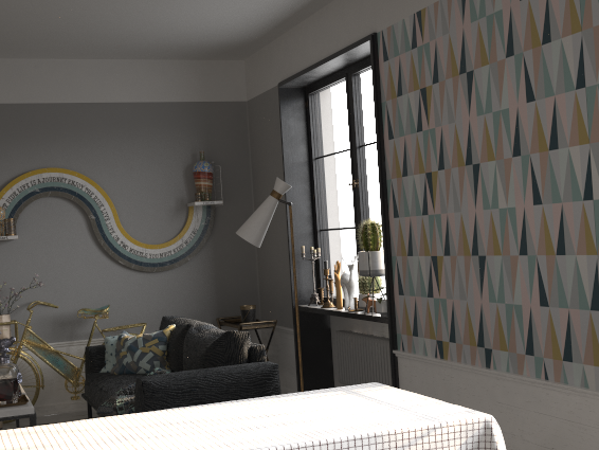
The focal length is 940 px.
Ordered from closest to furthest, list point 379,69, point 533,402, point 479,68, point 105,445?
point 105,445 → point 533,402 → point 479,68 → point 379,69

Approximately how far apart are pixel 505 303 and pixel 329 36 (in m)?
2.73

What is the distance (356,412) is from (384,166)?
315 cm

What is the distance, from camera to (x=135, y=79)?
27.0ft

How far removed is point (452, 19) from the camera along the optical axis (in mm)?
5109

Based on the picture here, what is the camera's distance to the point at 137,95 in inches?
324

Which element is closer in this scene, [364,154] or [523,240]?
[523,240]

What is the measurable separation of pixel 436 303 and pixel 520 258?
3.02 feet

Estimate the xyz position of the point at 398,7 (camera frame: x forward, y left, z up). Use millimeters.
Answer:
(5693, -602, 1320)

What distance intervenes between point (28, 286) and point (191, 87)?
7.37 ft

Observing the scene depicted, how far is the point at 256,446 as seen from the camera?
103 inches

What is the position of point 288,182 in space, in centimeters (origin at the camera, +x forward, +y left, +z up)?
(765, 9, 35)

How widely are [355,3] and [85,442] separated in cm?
419

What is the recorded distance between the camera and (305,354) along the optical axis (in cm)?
765

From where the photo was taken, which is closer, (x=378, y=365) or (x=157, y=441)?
(x=157, y=441)

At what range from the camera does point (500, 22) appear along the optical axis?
4.68 meters

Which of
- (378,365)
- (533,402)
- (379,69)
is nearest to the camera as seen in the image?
(533,402)

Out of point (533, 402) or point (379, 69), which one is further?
point (379, 69)

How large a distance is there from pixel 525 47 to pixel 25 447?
9.73 feet

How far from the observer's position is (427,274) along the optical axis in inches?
218

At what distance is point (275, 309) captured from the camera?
815cm

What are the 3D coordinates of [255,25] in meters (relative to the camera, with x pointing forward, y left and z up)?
(7.23, 0.34, 1.54)

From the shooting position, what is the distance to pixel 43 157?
7.92 meters
